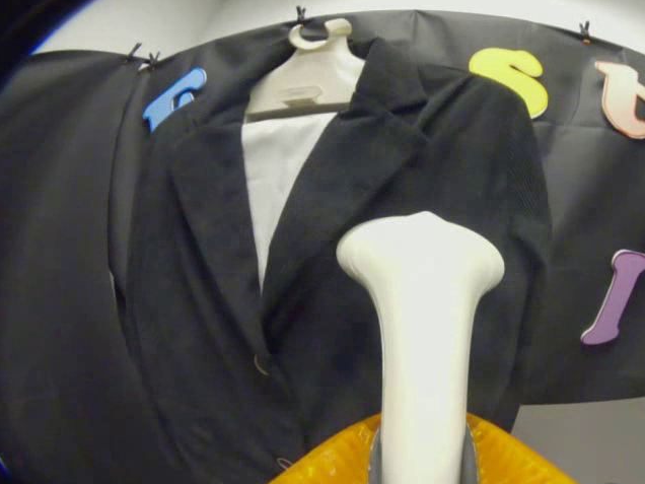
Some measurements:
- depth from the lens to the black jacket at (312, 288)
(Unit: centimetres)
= 23.4
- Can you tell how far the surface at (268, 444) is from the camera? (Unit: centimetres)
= 23.6
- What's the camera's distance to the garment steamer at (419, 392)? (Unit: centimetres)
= 10.0
